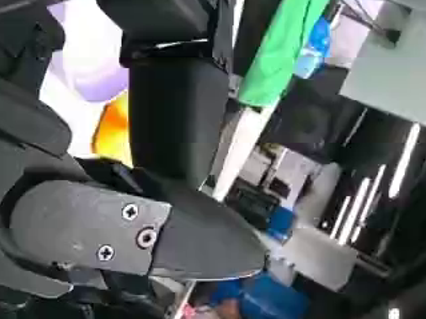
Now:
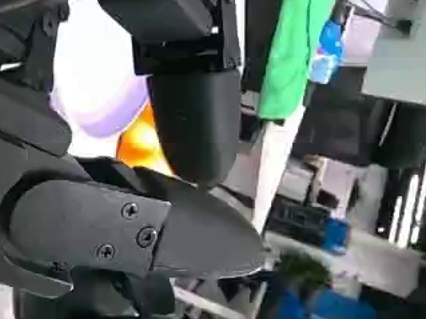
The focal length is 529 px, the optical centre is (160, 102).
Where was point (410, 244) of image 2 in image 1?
[349, 242]
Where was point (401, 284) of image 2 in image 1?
[333, 278]
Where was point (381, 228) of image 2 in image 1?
[325, 223]
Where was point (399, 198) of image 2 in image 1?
[348, 197]
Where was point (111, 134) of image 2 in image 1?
[102, 100]
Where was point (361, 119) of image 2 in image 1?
[331, 118]
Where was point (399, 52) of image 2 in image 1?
[384, 60]
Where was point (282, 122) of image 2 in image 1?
[260, 109]
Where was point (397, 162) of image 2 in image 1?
[353, 163]
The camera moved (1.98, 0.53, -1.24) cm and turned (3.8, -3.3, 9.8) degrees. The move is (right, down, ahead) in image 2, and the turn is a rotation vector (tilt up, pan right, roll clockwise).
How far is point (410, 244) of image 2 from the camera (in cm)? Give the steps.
Same point in image 1: (349, 242)
Lens distortion: small
Corrected for the turn = (349, 242) rotated by (-3.8, 3.3, -9.8) degrees = (413, 245)
Shift in x = 413 - 410 = 3 px, too small to triangulate
Estimated depth ≈ 478.5 cm
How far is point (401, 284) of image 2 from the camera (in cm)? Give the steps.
Same point in image 1: (333, 278)
Lens distortion: small
Corrected for the turn = (333, 278) rotated by (-3.8, 3.3, -9.8) degrees = (404, 286)
Shift in x = 404 - 401 = 3 px, too small to triangulate
Estimated depth ≈ 466.0 cm
